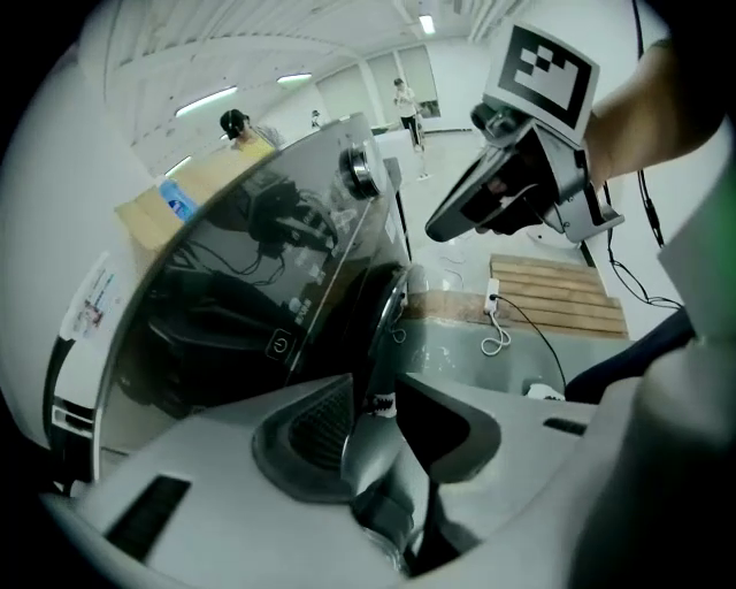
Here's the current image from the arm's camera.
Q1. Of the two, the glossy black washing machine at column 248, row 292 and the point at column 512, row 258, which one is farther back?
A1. My answer is the point at column 512, row 258.

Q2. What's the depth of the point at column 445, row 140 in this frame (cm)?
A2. About 316.9 cm from the camera.

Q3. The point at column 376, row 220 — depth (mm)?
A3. Somewhere near 211 mm.

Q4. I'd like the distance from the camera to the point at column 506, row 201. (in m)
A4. Around 0.102 m.

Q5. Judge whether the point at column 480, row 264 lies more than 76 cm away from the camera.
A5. Yes

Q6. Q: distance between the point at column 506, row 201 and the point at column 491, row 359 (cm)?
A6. Roughly 81.1 cm.

